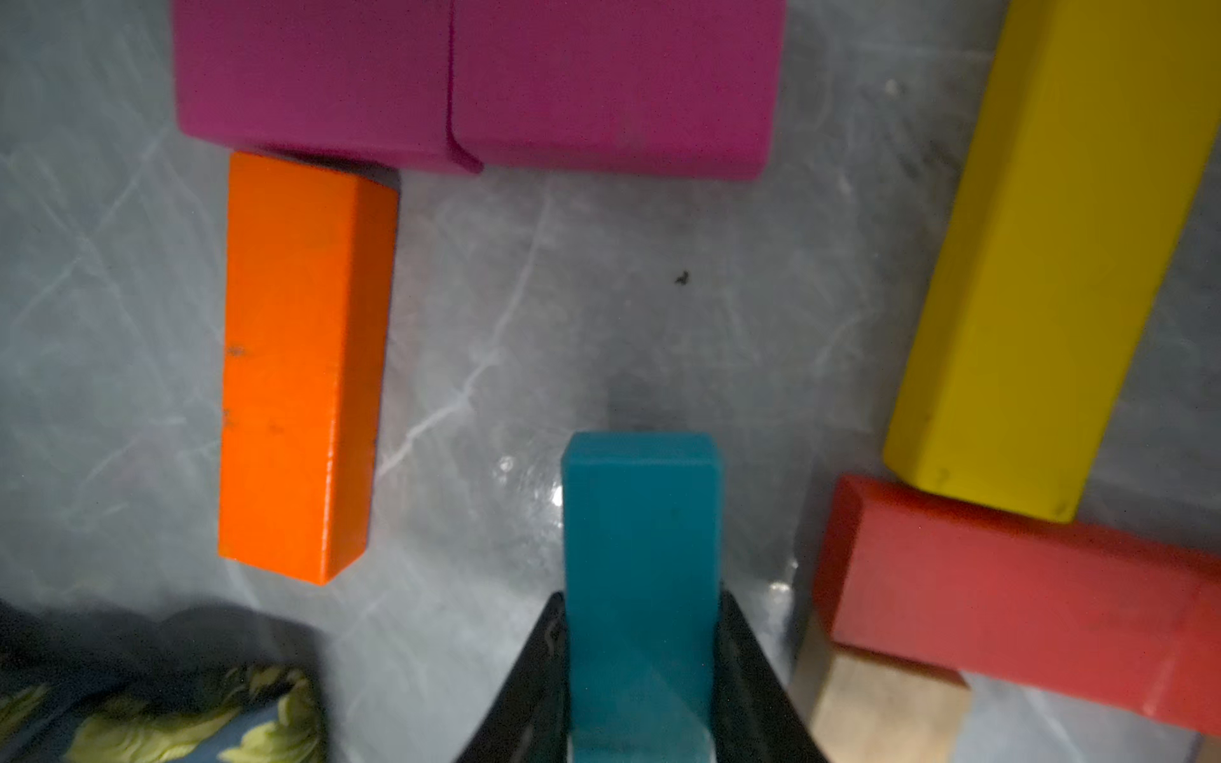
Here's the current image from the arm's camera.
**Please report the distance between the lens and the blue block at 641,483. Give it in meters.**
Roughly 0.074 meters

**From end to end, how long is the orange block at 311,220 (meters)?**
Roughly 0.086 meters

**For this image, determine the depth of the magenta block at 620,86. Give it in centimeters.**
Roughly 7.8 centimeters

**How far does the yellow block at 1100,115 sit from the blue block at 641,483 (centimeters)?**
Roughly 9.4 centimeters

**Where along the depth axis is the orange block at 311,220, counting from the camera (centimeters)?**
Roughly 8.9 centimeters

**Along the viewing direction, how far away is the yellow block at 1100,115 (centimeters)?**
Roughly 7.0 centimeters

